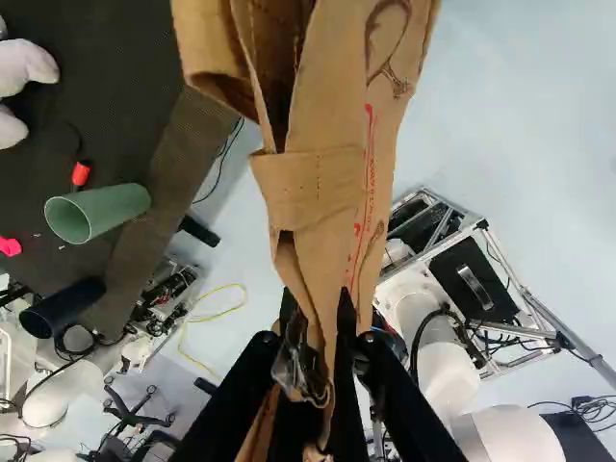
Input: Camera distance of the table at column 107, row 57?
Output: 43.4 centimetres
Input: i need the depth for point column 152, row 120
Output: 47.5 centimetres
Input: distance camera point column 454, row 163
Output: 101.3 centimetres
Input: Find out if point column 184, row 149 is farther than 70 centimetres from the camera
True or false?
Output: false
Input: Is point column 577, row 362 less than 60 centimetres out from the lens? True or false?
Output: false
